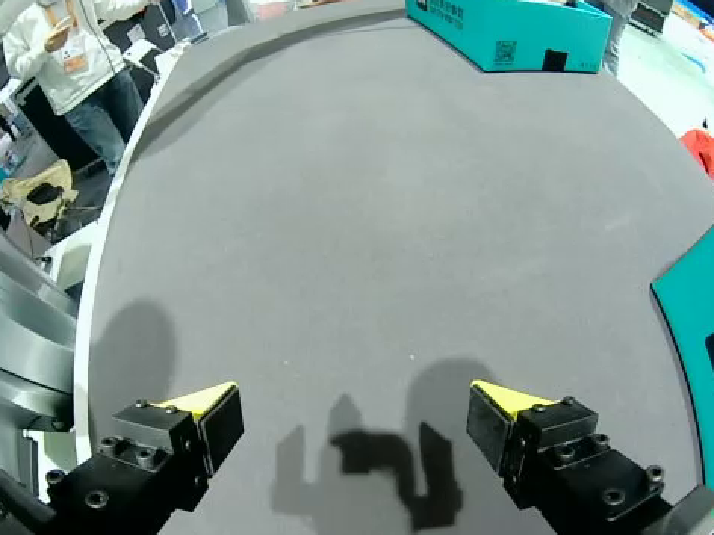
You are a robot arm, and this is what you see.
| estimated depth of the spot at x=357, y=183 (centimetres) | 32.6 |
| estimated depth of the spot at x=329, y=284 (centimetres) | 27.3 |
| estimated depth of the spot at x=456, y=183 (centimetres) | 31.1 |
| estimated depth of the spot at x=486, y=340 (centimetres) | 23.2 |
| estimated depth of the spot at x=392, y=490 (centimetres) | 18.7 |
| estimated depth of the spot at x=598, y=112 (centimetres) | 36.0 |
